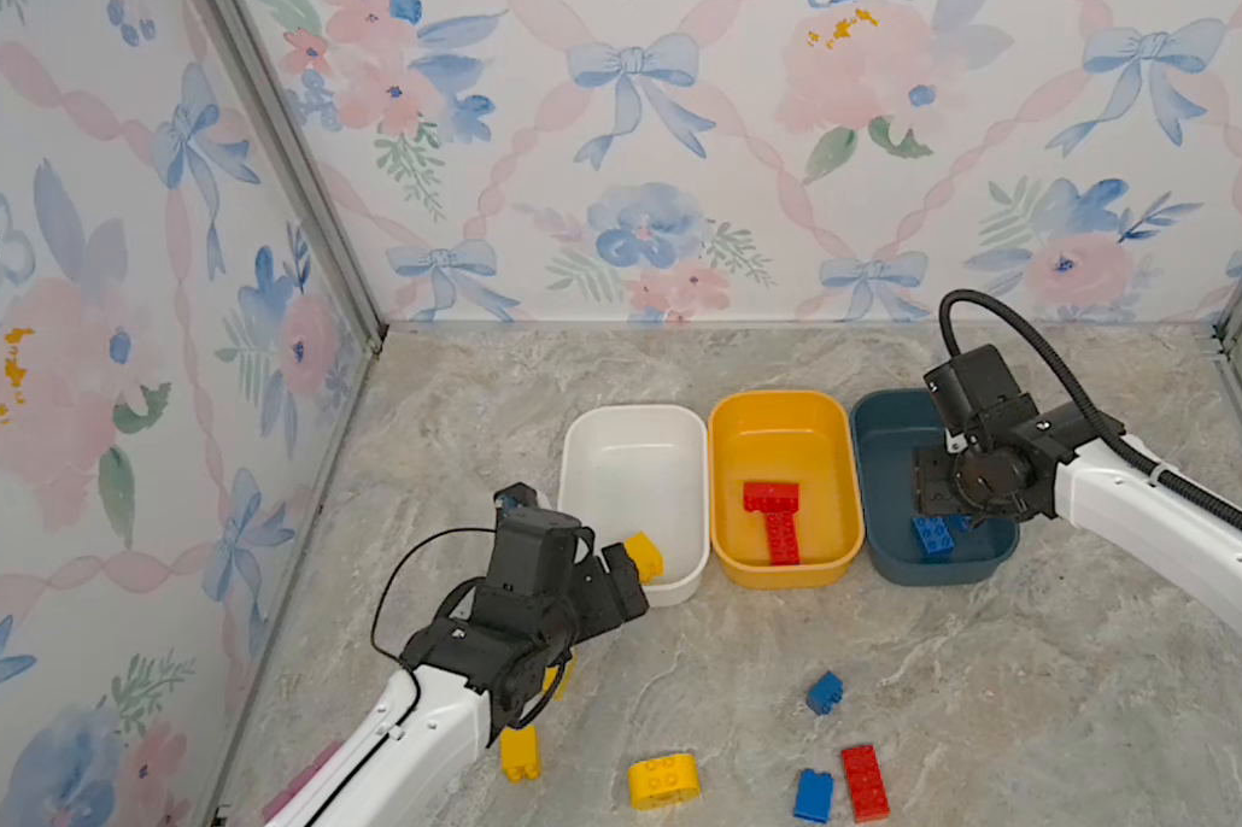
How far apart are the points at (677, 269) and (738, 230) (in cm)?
10.1
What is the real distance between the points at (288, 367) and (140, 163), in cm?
31.7
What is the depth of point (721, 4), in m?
0.933
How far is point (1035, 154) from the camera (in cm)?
107.0
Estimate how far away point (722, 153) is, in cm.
106.9
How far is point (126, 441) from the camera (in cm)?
76.6
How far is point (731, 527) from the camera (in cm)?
102.9
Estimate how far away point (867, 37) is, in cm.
96.1
